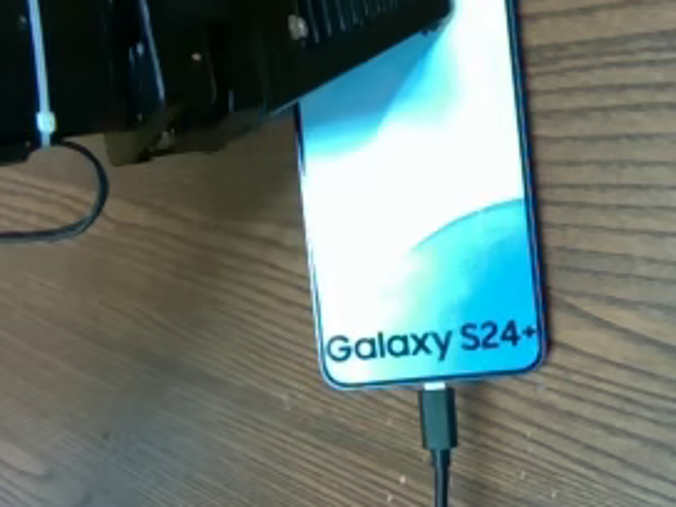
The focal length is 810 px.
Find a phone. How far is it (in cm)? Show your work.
Location: (411, 127)
Opposite edges: (300, 152), (525, 131)
Size in the image = √((525 − 300)² + (152 − 131)²) = 226 px
Physical size ≈ 7.8 cm
Depth = focal length × physical size ÷ size in the image = 810 × 7.8 ÷ 226 = 28.0 cm
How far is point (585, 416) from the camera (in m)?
0.265
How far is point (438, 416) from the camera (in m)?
0.277
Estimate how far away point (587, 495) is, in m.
0.266
